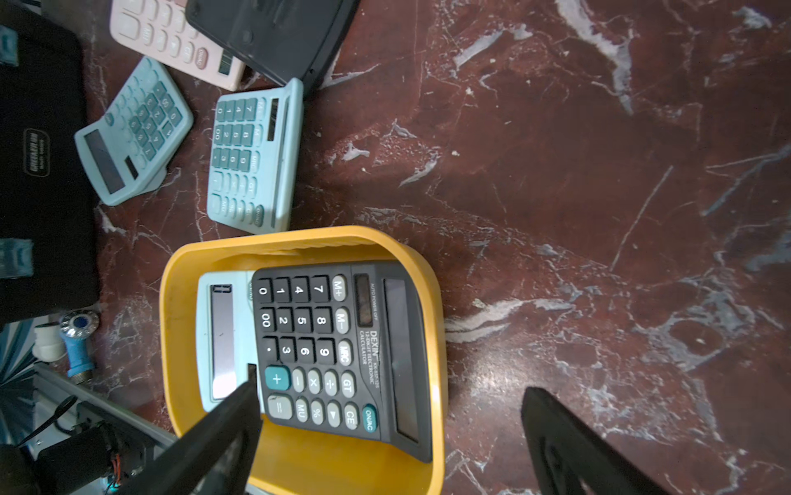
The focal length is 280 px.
To shrink the gap between the black calculator at (x=339, y=317) and the light blue calculator at (x=127, y=145), which way in the picture should the black calculator at (x=339, y=317) be slid, right or left?
=> Left
In a copy of this image mirrored left-to-right, is the light blue calculator at (x=127, y=145) to the right or left of the black calculator at (x=339, y=317)?
=> Right
If this photo were turned upside down, which would then appear higher in it: the light blue calculator at (x=127, y=145) or the black calculator at (x=339, y=317)?
=> The black calculator
To make the light blue calculator at (x=127, y=145) as far from the camera as the black calculator at (x=339, y=317), which way would the light blue calculator at (x=127, y=145) need to move, away from the camera or toward the camera?
=> Toward the camera
